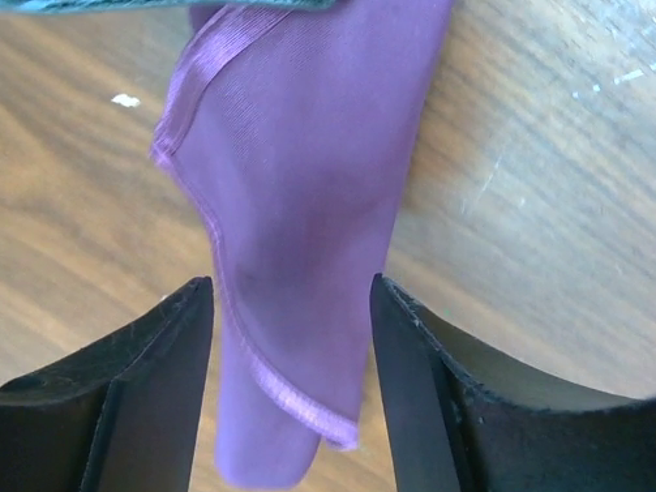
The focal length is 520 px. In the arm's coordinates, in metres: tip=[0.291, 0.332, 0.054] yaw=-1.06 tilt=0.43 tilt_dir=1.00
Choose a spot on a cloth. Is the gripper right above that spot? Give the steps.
Cloth: pixel (286, 137)
Spot straight below the gripper: (303, 252)
Gap right in the image ~ -0.007 m
Gap up in the image ~ 0.037 m
Image right, in the arm's axes = (cos(yaw), sin(yaw)) = (cos(-1.06), sin(-1.06)) = (0.489, -0.872)
Image up, in the arm's axes = (-sin(yaw), cos(yaw)) = (0.872, 0.489)
Move = gap right * image right + gap up * image up = -0.007 * (0.489, -0.872) + 0.037 * (0.872, 0.489) = (0.029, 0.024) m
Goal = tip + move = (0.291, 0.332) + (0.029, 0.024) = (0.320, 0.356) m
Length of the move = sqrt(0.029**2 + 0.024**2) = 0.038 m
Lined up (within 0.02 m)? 0.038 >= 0.02, so no
